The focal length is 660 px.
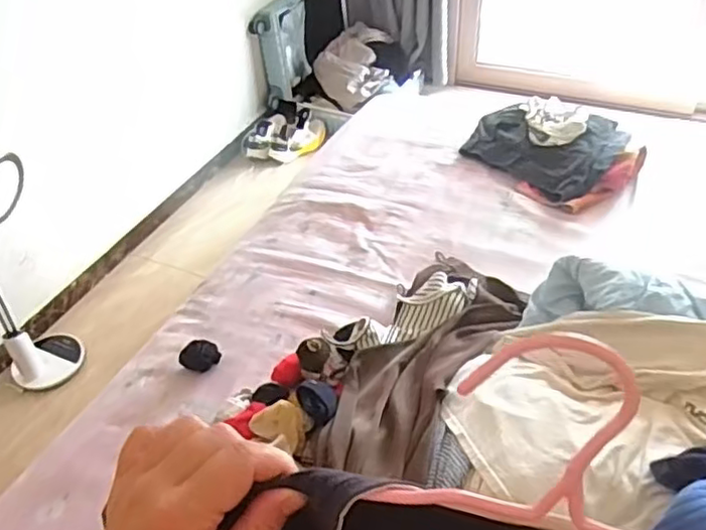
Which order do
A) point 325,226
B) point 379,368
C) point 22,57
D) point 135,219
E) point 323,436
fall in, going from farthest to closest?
1. point 135,219
2. point 22,57
3. point 325,226
4. point 379,368
5. point 323,436

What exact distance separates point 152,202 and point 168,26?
0.572 meters

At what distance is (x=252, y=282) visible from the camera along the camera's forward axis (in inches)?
53.48

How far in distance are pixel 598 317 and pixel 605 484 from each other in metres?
0.280

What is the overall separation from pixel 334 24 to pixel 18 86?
143.9cm

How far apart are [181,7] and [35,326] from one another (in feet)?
3.583

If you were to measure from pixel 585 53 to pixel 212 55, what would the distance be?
1467mm

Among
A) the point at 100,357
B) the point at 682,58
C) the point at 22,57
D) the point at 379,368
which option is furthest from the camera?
the point at 682,58

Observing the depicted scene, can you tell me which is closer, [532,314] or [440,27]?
[532,314]

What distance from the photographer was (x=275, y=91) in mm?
2536

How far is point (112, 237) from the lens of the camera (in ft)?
6.866

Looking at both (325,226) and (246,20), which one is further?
(246,20)

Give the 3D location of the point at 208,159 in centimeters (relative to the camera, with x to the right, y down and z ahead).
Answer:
(-52.9, -38.6, 238.9)

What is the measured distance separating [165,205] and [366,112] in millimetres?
766

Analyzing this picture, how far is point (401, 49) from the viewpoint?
2.660 meters

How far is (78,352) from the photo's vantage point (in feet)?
5.941

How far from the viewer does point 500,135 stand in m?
1.666

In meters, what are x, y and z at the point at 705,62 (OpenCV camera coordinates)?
(1.322, -0.759, 2.536)

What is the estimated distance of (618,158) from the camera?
5.060 ft

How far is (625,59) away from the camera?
8.604ft

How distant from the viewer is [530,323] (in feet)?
3.683

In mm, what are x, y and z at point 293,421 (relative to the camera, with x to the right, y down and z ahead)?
(-93, 244, 1020)
